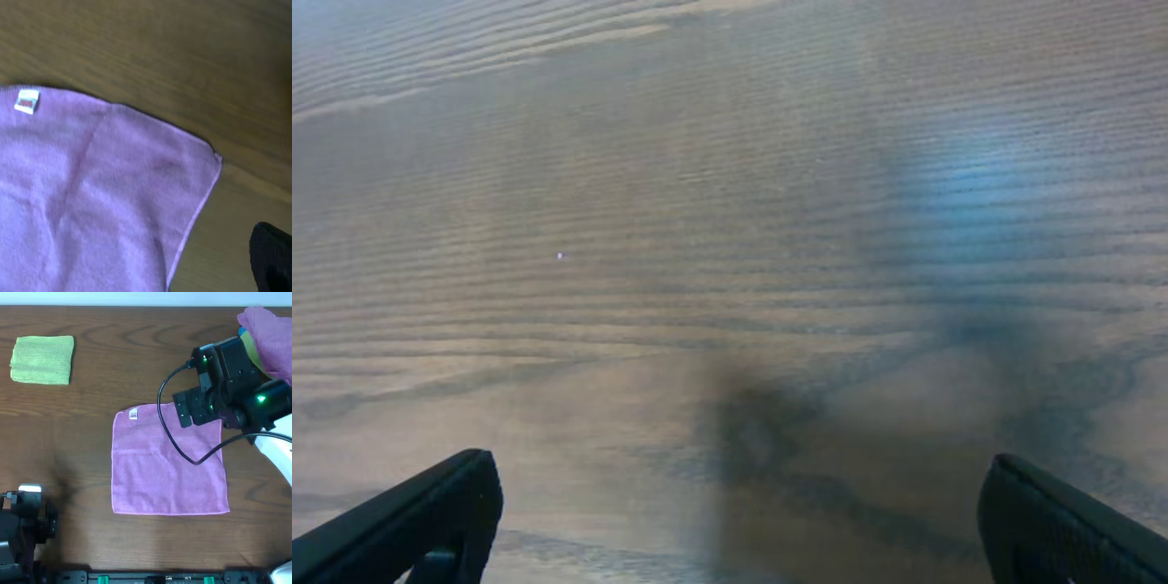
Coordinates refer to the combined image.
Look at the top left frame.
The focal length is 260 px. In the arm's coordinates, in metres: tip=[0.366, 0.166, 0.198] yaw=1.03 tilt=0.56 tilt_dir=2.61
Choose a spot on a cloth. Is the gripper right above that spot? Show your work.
Cloth: pixel (83, 186)
Where the gripper would land: (124, 199)
Offset right in the image ≈ -0.045 m
Offset up in the image ≈ 0.014 m
Image right, in the arm's axes = (cos(yaw), sin(yaw)) = (cos(1.03), sin(1.03)) = (0.515, 0.857)
Image up, in the arm's axes = (-sin(yaw), cos(yaw)) = (-0.857, 0.515)
Move = offset right · image right + offset up · image up = -0.045 · (0.515, 0.857) + 0.014 · (-0.857, 0.515) = (-0.035, -0.031) m
Goal = tip + move = (0.366, 0.166) + (-0.035, -0.031) = (0.331, 0.135) m
Distance to move = √((-0.035)² + (-0.031)²) = 0.047 m
Lined up (within 0.02 m)? 0.047 ≥ 0.02, so no
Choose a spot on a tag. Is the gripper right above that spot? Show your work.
Tag: pixel (27, 103)
Where the gripper would land: (124, 199)
Offset right in the image ≈ -0.111 m
Offset up in the image ≈ 0.109 m
Image right, in the arm's axes = (cos(yaw), sin(yaw)) = (cos(1.03), sin(1.03)) = (0.515, 0.857)
Image up, in the arm's axes = (-sin(yaw), cos(yaw)) = (-0.857, 0.515)
Move = offset right · image right + offset up · image up = -0.111 · (0.515, 0.857) + 0.109 · (-0.857, 0.515) = (-0.151, -0.039) m
Goal = tip + move = (0.366, 0.166) + (-0.151, -0.039) = (0.215, 0.127) m
Distance to move = √((-0.151)² + (-0.039)²) = 0.156 m
Lined up (within 0.02 m)? 0.156 ≥ 0.02, so no
